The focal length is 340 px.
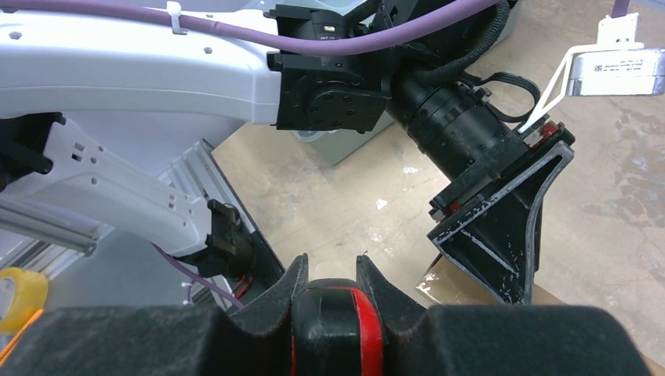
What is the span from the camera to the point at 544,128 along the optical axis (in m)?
0.213

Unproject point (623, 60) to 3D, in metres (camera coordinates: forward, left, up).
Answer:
(0.181, -0.153, 0.071)

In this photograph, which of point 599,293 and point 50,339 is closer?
point 50,339

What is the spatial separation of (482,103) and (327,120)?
0.113 metres

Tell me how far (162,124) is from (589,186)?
0.704 meters

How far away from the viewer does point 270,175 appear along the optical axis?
2.028ft

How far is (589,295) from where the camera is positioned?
393 millimetres

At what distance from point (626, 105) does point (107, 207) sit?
25.80 inches

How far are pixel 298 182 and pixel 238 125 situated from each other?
23.6 centimetres

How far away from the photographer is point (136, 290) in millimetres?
599

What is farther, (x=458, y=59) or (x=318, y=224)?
(x=318, y=224)

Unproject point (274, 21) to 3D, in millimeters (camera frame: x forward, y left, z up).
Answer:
(224, 42, 113)

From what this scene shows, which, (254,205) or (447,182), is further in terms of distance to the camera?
(254,205)

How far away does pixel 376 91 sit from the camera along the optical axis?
0.235 m

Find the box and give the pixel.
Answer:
(451,286)

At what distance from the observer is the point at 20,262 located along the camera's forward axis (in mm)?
705

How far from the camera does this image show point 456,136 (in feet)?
0.787

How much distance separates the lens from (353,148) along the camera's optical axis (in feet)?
1.851
